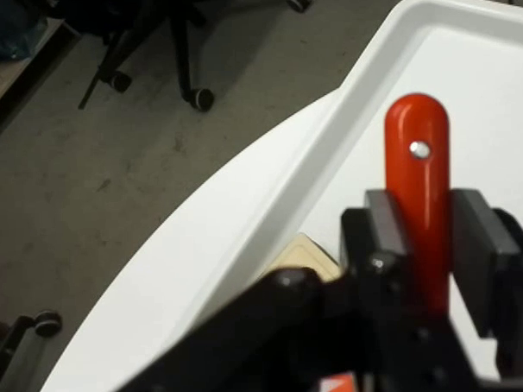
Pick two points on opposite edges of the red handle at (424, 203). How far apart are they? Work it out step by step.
Physical size ≈ 1.3 cm
Edge pixels: (396, 204), (449, 203)
Size in the image = sqrt((449 - 396)^2 + (204 - 203)^2) = 53 px
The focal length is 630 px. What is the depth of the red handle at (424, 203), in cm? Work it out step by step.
Depth = focal length * physical size / size in the image = 630 * 1.3 / 53 = 15.5 cm
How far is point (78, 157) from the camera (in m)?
2.252
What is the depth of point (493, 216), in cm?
15.4
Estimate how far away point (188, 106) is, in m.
2.073
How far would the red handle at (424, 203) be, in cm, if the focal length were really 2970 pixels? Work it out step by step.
Depth = focal length * physical size / size in the image = 2970 * 1.3 / 53 = 72.8 cm
